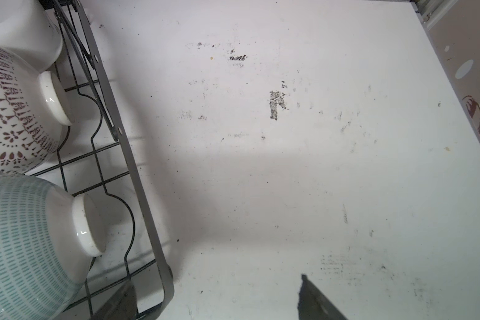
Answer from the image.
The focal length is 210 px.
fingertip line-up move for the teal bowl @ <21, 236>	115 millimetres to the left, 1 millimetre up.
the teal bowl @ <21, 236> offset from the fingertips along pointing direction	34 millimetres.
